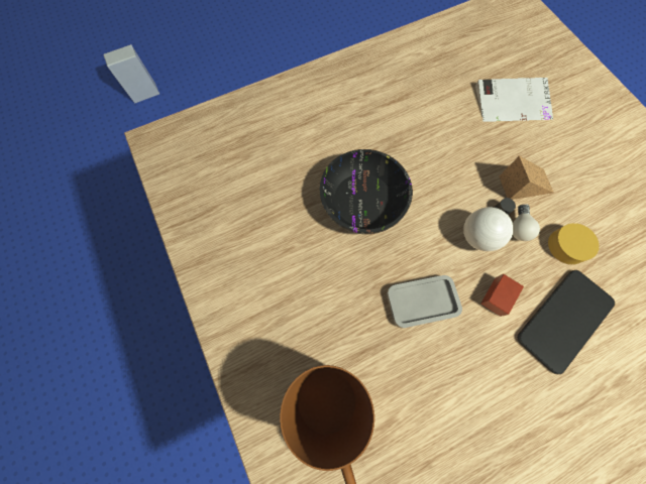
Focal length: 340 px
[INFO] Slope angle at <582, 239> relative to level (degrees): 0
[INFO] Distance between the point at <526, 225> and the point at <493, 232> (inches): 2.9
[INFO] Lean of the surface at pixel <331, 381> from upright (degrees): 90
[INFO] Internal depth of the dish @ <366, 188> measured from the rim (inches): 1.5
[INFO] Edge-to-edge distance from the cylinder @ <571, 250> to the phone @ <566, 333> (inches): 0.4
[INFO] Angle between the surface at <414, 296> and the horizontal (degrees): 0
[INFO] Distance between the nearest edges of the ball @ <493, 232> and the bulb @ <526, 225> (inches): 0.6
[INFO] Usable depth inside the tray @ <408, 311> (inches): 0.3
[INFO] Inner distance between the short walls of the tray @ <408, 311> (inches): 3.5
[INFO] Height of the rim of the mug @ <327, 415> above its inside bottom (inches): 4.7
